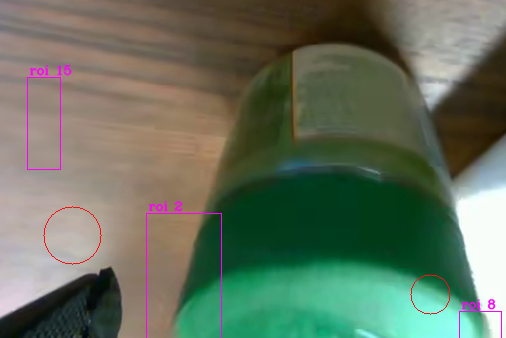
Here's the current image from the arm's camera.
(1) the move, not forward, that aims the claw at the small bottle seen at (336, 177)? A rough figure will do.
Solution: Shift 0 cm right and 3 cm up.
